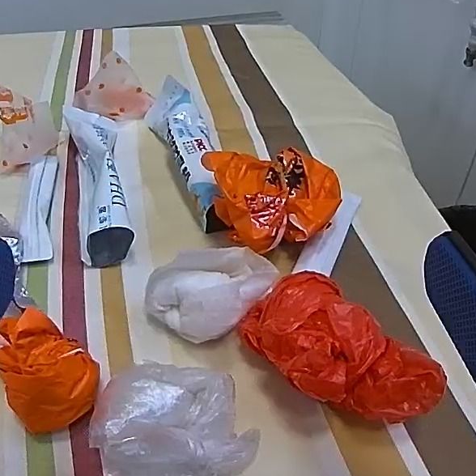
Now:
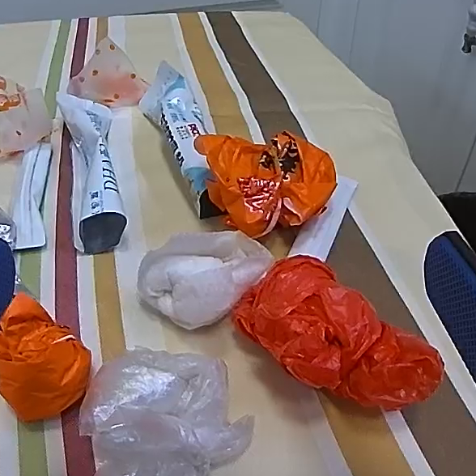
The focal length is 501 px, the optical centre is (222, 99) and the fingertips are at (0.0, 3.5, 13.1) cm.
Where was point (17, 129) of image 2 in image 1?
[23, 142]
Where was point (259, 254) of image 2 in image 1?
[265, 270]
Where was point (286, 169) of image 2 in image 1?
[291, 185]
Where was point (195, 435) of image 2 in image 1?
[203, 448]
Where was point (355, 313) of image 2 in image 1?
[360, 328]
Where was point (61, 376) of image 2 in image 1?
[70, 389]
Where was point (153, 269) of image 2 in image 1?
[160, 284]
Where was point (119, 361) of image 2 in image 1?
[127, 375]
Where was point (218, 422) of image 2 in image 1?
[225, 435]
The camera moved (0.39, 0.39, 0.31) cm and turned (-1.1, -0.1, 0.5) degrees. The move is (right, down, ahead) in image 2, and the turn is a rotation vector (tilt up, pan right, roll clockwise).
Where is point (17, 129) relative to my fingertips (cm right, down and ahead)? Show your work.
Match in image 1: (23, 142)
Lens distortion: too large to triangulate
Depth: about 30.3 cm
Right of the camera: about -13.2 cm
Down from the camera: about 1.9 cm
From the fingertips = (right, down, depth) - fingertips = (-13.2, 1.9, 30.3) - (0.0, 3.5, 13.1) = (-13.2, -1.6, 17.2) cm
Between the fingers? no
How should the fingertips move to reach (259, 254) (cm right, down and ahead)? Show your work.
Match in image 1: (265, 270)
Lens distortion: small
With the camera's turn undone = (265, 270) rotated by (1.1, 0.1, -0.5) degrees = (267, 259)
Parallax in x = 267 - 259 = 8 px, too small to triangulate
Depth: about 21.6 cm
Right of the camera: about 1.7 cm
Down from the camera: about 6.9 cm
From the fingertips = (right, down, depth) - fingertips = (1.7, 6.9, 21.6) - (0.0, 3.5, 13.1) = (1.7, 3.4, 8.5) cm
Between the fingers? no
